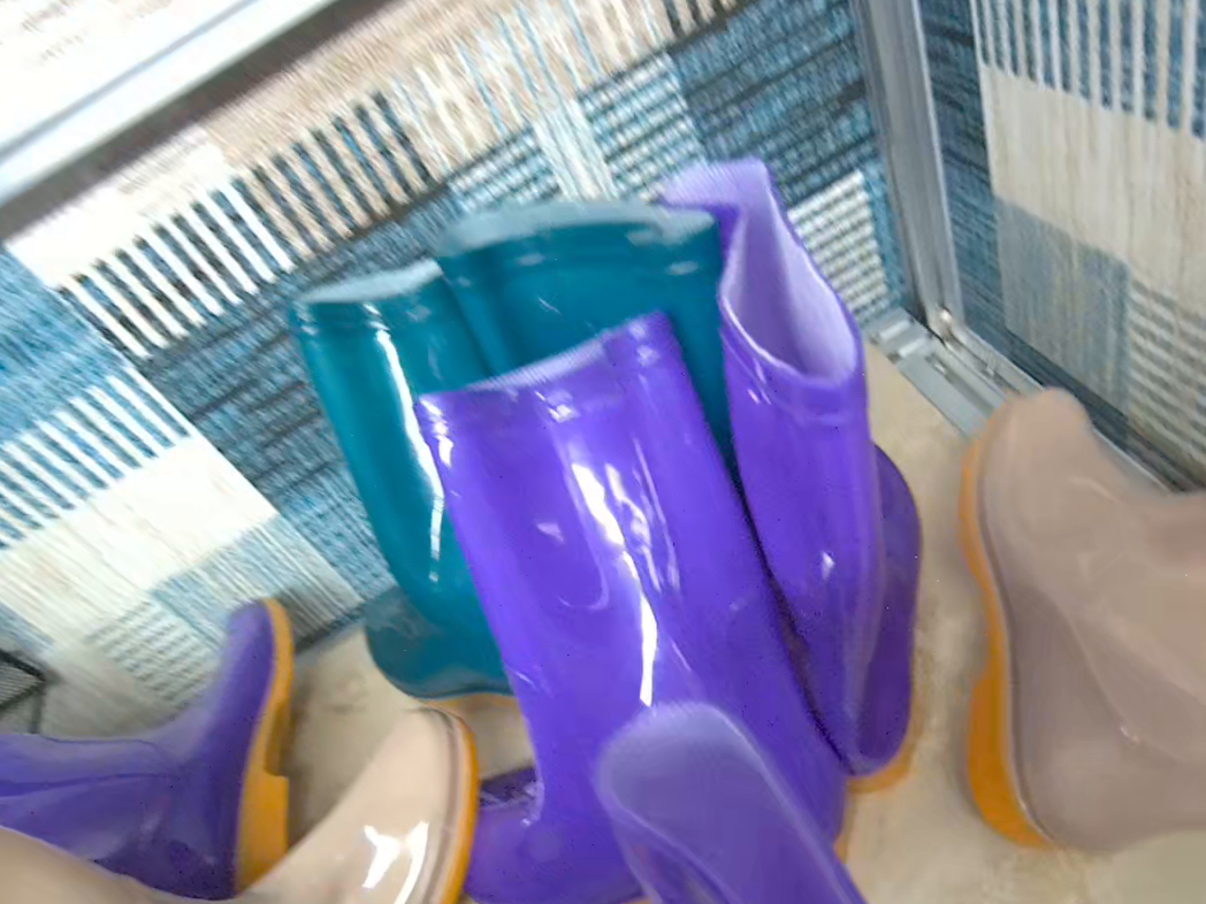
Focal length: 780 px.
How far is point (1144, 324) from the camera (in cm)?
45.5
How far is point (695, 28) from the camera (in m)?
0.531
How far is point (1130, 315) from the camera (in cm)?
46.3
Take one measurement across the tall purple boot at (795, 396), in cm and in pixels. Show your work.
Actual size: about 28.1 cm
Opposite edges: (721, 165), (906, 738)
Size in the image = sqrt((906 - 721)^2 + (738 - 165)^2) = 602 px
